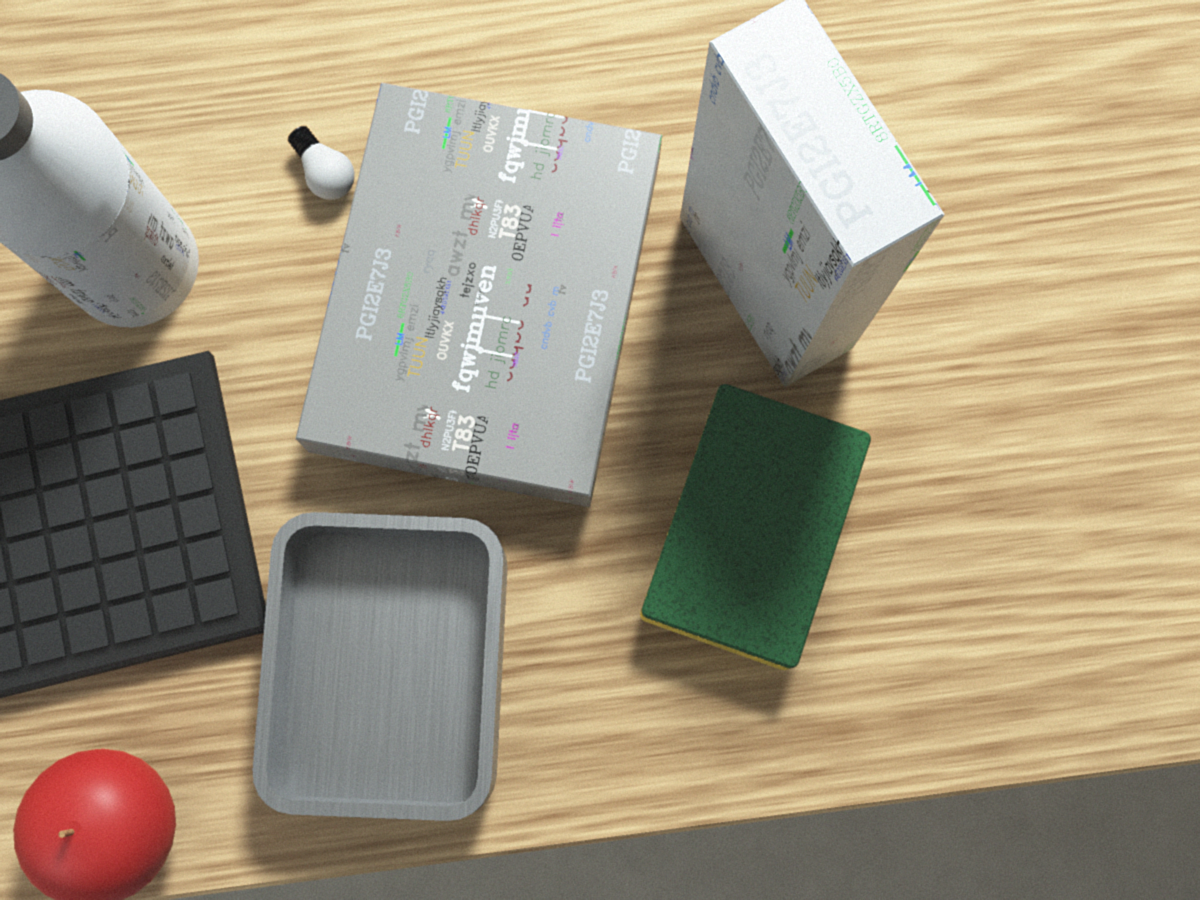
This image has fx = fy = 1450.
camera range to the bulb seen at (322, 165) (cm) = 66
far object the box seen at (799, 191) vs the tray seen at (381, 667) = tray
Euclidean distance the box seen at (799, 191) to the bulb seen at (322, 165) (cm) = 26
closer to camera (the surface at (817, 74) vs the sponge seen at (756, 527)) = surface at (817, 74)
larger camera distance the surface at (120, 297) or the surface at (536, 888) = surface at (536, 888)
the surface at (542, 92) range from camera (cm) = 69
